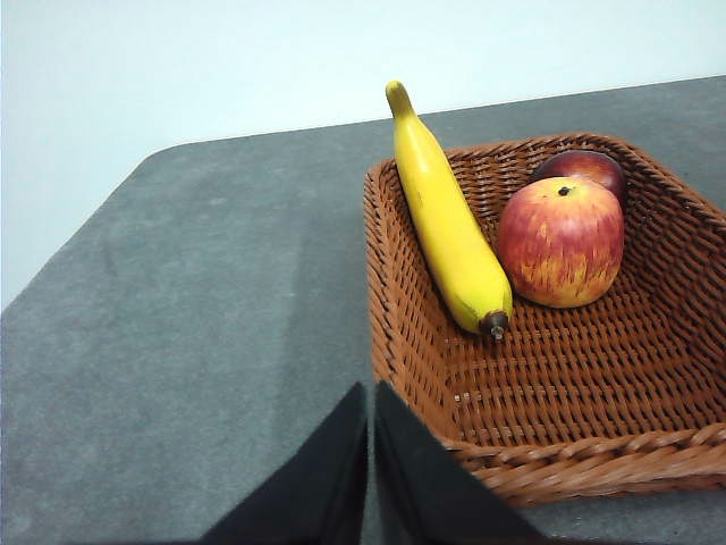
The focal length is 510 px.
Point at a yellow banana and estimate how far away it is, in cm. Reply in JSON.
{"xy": [446, 223], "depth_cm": 32.2}
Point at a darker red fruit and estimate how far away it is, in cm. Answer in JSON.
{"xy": [582, 167], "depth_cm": 32.7}
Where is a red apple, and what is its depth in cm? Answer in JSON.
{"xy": [560, 241], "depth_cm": 27.7}
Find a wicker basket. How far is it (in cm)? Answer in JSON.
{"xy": [567, 397], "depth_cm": 25.6}
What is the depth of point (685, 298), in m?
0.285
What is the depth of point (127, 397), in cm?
30.1
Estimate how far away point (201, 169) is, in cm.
62.8
